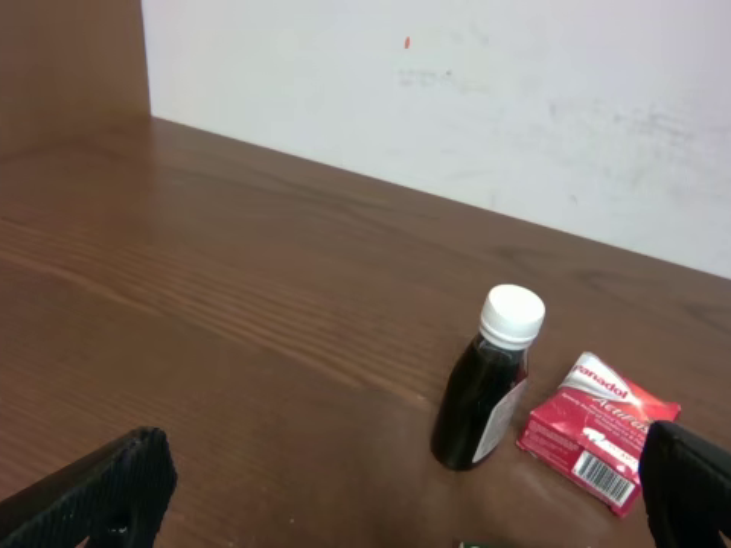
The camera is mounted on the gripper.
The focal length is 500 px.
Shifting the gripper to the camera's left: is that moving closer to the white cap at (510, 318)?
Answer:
no
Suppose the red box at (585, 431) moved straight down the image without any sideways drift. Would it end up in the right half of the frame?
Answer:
yes
